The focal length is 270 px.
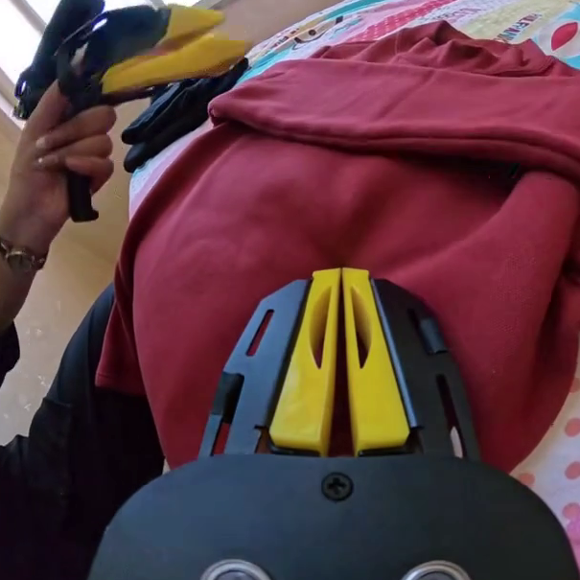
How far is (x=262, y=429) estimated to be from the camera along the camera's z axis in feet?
0.212

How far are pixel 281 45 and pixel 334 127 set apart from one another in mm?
691

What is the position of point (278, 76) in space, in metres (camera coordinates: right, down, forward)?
(-0.024, -0.250, 0.260)

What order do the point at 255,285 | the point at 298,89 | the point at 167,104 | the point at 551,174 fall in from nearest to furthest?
the point at 551,174
the point at 255,285
the point at 298,89
the point at 167,104

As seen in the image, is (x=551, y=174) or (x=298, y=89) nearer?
(x=551, y=174)

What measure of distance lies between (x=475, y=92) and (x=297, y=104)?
0.152 metres

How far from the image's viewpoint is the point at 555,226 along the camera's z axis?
7.5 centimetres

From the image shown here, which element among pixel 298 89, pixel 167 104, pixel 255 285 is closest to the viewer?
pixel 255 285

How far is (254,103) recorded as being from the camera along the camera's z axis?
239mm

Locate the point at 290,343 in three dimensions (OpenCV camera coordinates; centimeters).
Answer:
(0.0, 1.7, 8.6)

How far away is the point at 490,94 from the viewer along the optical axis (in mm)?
118

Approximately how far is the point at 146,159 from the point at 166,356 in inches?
23.67

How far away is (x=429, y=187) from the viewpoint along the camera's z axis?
5.15 inches

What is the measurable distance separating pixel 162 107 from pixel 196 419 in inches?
26.23

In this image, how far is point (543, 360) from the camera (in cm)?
7.8

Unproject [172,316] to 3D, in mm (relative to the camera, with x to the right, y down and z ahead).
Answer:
(-87, 20, 191)

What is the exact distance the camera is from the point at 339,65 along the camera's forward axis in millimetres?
211

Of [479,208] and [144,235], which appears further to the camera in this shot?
[144,235]

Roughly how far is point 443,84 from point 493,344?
0.188 meters

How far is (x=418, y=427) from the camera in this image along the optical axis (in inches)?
2.28

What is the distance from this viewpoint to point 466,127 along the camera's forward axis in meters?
0.112

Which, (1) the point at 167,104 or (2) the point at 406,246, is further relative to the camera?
(1) the point at 167,104

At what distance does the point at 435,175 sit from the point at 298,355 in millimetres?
128
